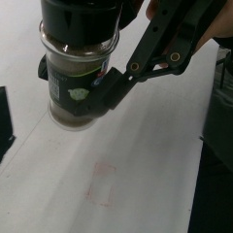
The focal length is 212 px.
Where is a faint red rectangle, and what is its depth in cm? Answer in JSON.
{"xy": [100, 186], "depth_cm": 22.8}
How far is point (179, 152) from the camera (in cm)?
26.3
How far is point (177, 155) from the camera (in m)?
0.26
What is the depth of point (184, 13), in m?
0.13
